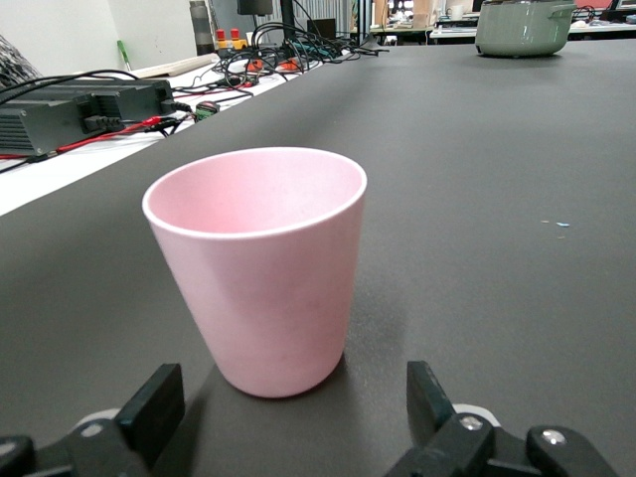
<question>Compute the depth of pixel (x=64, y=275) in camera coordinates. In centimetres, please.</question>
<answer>23.7 centimetres</answer>
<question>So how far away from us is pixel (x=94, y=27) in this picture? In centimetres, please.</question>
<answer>233.4 centimetres</answer>
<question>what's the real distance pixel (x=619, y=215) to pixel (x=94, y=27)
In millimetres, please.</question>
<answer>2914 millimetres</answer>
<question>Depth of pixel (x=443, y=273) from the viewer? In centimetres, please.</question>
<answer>22.0 centimetres</answer>
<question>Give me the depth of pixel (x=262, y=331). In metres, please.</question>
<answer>0.127 metres</answer>
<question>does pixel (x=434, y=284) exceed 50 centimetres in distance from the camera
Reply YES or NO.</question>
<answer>NO</answer>
